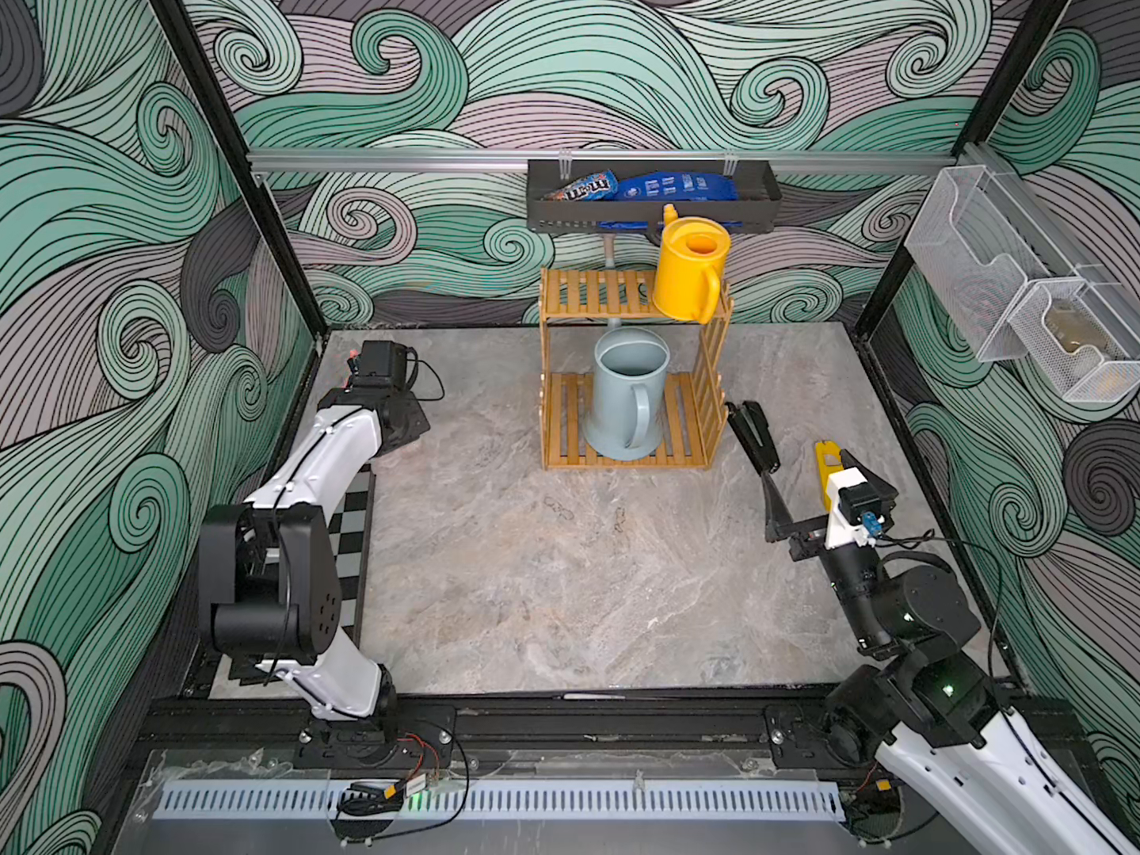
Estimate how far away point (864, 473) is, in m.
0.651
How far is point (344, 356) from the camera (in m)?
1.187
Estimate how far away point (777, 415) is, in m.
1.089
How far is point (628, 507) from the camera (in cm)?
96.9
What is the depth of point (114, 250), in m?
0.715
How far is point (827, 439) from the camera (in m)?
1.055
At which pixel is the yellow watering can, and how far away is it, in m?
(686, 287), 0.792 m
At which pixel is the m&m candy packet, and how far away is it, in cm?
(602, 187), 93.2 cm
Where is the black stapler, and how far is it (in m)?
(750, 425), 1.054 m
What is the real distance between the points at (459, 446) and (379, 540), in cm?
21.1
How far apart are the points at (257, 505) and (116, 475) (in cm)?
38.5
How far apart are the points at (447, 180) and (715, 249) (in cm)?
51.4
